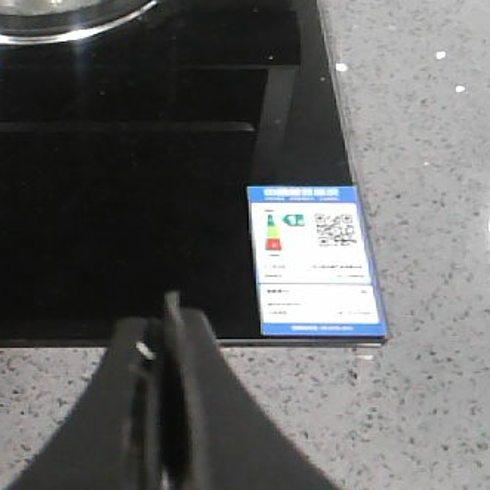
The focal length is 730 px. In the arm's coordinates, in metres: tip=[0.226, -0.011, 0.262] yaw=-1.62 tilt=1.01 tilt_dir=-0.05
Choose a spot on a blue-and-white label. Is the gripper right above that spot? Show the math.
Blue-and-white label: pixel (316, 261)
Where the gripper would land: below the image
Gap right in the image ≈ 0.060 m
Gap up in the image ≈ 0.100 m
Image right, in the arm's axes = (cos(yaw), sin(yaw)) = (cos(-1.62), sin(-1.62)) = (-0.049, -0.999)
Image up, in the arm's axes = (-sin(yaw), cos(yaw)) = (0.999, -0.049)
Move = gap right × image right + gap up × image up = 0.060 × (-0.049, -0.999) + 0.100 × (0.999, -0.049) = (0.097, -0.065) m
New position = tip + move = (0.226, -0.011) + (0.097, -0.065) = (0.323, -0.076) m
Distance to move = √(0.097² + (-0.065)²) = 0.117 m
Lined up (within 0.02 m)? 0.117 ≥ 0.02, so no
